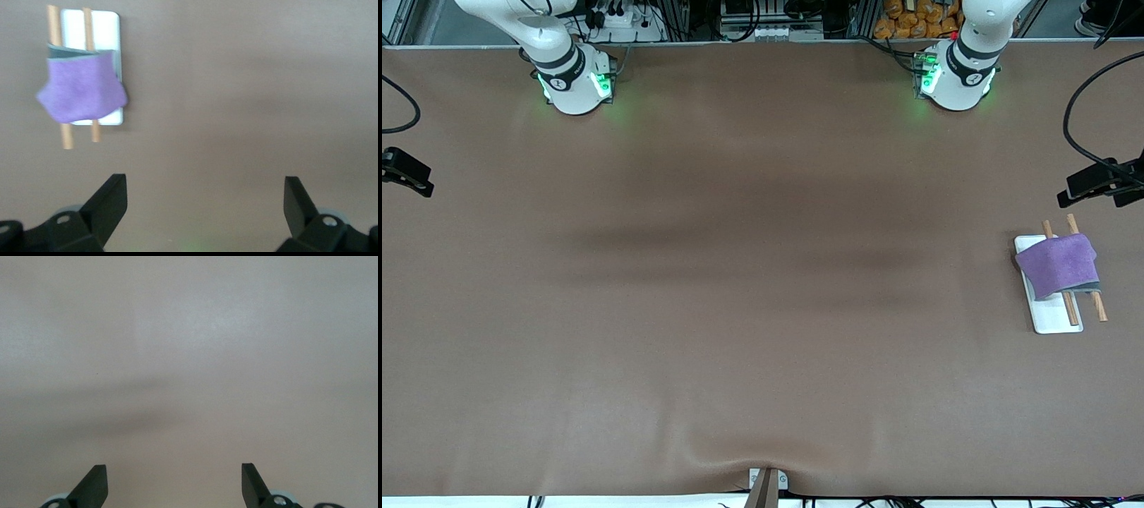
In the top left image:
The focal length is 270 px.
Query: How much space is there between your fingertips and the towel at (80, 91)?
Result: 14.7 inches
